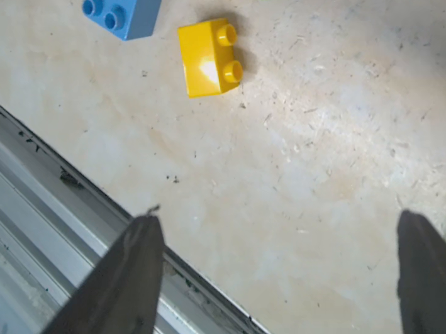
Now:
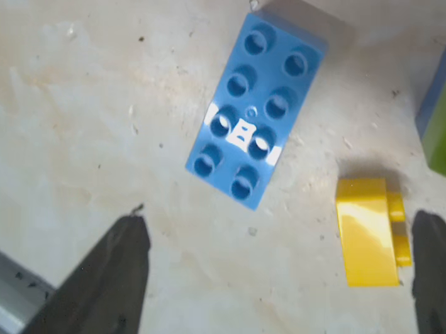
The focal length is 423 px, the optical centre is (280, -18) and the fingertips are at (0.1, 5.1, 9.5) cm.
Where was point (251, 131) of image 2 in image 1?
out of view
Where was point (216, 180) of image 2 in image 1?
[99, 19]
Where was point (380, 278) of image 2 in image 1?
[208, 88]
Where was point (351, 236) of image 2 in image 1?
[187, 57]
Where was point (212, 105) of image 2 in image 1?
out of view
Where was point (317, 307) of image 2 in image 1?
[189, 131]
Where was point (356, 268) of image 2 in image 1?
[192, 83]
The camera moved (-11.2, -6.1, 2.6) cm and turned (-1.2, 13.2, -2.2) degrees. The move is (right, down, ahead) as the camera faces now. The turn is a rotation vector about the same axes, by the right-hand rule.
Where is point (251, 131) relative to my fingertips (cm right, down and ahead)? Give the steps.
In image 1: out of view, so can't triangulate
Estimated depth: about 15.8 cm
Right of the camera: about -1.1 cm
Down from the camera: about 5.2 cm
Offset = (right, down, depth) - fingertips = (-1.1, 5.2, 15.8) - (0.1, 5.1, 9.5) = (-1.2, 0.1, 6.3) cm
Between the fingers? no
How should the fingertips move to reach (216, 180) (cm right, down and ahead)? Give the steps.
In image 1: (99, 19)
Lens distortion: small
With the camera's turn undone = (99, 19) rotated by (1.2, -13.2, 2.2) degrees = (-32, 5)
Shift in x = -32 - 216 = -248 px
Pixels from centre = -32 - 280 = -312 px
Depth = (focal length * move right - pixels from centre * move ahead) / shift = (423 * (-11.2) - (-312) * 2.6) / (-248) = (-4737.6 - (-811.2)) / (-248) = -3926.4 / (-248) = 15.8 cm
Right of the camera: about -2.4 cm
Down from the camera: about 6.9 cm
Offset = (right, down, depth) - fingertips = (-2.4, 6.9, 15.8) - (0.1, 5.1, 9.5) = (-2.5, 1.8, 6.3) cm
Between the fingers? no
